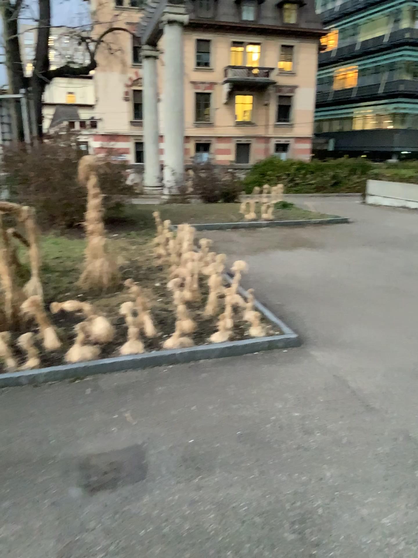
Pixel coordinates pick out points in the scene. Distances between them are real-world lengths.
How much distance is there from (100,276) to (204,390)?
2.08 meters

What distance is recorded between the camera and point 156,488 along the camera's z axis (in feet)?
6.94

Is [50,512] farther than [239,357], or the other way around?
[239,357]

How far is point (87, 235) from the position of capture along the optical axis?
459 centimetres

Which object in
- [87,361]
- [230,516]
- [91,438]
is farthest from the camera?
[87,361]

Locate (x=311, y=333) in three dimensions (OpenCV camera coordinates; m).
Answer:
(0.85, 0.50, 3.81)

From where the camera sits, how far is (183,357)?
11.1 ft

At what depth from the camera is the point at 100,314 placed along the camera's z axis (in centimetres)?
345

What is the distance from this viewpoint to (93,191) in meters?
4.50

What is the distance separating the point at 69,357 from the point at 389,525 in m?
2.35

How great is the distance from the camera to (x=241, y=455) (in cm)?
232

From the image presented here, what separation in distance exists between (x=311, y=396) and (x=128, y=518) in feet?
4.46

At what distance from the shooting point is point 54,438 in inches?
98.3

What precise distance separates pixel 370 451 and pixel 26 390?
2105mm

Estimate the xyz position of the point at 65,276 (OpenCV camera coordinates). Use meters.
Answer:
(-1.54, 0.04, 4.97)

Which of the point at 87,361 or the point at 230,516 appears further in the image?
the point at 87,361

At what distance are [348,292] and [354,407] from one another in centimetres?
223

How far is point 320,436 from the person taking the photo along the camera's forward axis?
2.45 metres

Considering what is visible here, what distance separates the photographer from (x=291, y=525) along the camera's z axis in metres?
1.87

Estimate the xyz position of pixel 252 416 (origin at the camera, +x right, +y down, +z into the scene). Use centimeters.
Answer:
(26, 83, 267)

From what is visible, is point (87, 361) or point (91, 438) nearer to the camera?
point (91, 438)

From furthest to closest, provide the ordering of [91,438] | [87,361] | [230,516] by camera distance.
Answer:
[87,361], [91,438], [230,516]

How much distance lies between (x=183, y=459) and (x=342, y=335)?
6.33 ft
